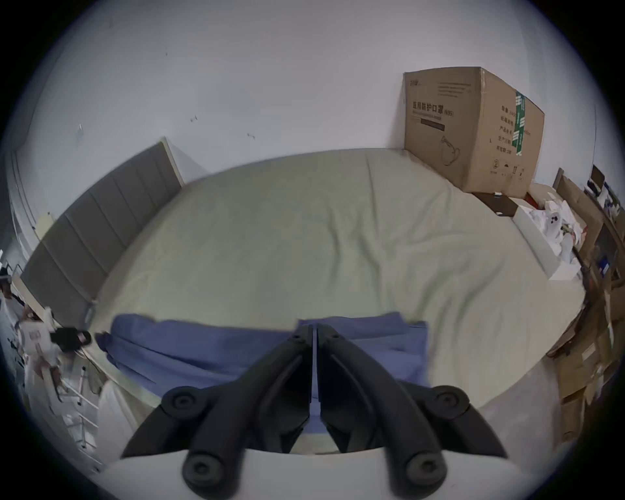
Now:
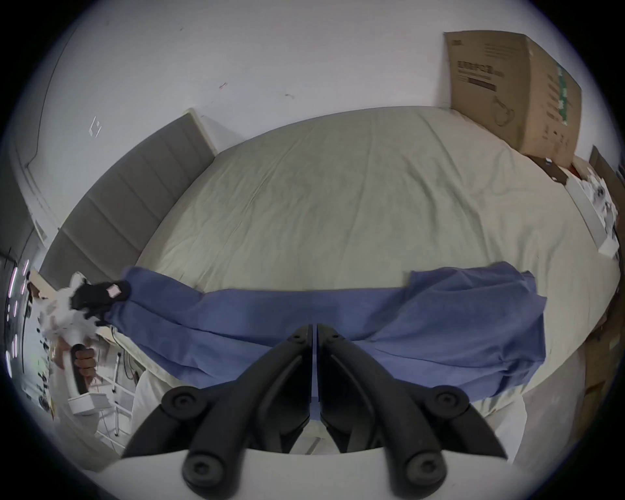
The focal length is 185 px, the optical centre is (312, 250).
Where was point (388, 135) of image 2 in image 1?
[326, 183]
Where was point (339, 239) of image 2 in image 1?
[254, 286]
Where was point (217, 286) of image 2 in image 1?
[167, 316]
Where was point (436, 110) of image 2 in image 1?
[386, 152]
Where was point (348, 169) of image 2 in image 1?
[279, 221]
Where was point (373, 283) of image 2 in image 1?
[271, 322]
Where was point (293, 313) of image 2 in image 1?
[213, 340]
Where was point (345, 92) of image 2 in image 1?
[302, 135]
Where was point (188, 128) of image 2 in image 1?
[158, 158]
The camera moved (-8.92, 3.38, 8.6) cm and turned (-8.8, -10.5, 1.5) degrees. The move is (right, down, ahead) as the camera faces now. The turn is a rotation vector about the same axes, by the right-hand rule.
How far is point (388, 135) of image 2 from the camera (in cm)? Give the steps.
In image 1: (326, 183)
Lens distortion: too large to triangulate
Depth: about 48.7 cm
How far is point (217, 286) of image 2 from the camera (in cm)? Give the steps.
In image 1: (167, 316)
Lens distortion: too large to triangulate
Depth: about 29.8 cm
